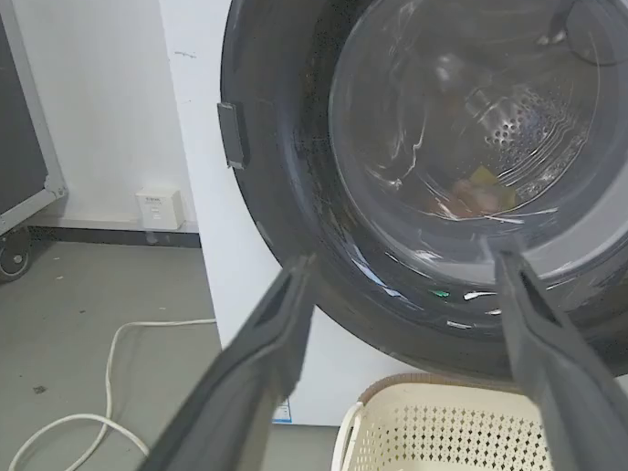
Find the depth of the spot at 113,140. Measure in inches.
46.3
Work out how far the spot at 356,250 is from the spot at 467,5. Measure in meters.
0.268
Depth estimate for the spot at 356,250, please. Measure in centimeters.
49.1
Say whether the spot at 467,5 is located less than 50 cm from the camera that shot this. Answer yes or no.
Yes
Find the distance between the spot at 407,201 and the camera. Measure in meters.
0.501
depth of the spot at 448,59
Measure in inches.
16.8
